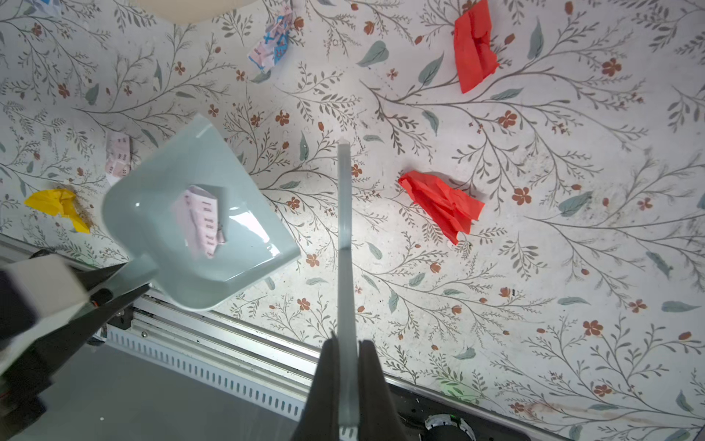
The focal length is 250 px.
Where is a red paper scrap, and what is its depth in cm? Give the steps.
Location: (449, 205)
Edge pixels: (416, 171), (471, 225)
Apparent span = √((471 − 416)² + (225 − 171)²) = 77 px
Real span ≈ 8.2 cm
Distance from the camera = focal length × real span ÷ apparent span = 250 × 8.2 ÷ 77 = 26.6 cm
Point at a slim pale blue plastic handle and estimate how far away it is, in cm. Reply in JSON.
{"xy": [349, 409], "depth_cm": 7.0}
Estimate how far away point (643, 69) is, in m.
0.221
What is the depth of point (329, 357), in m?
0.081
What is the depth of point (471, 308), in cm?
29.6
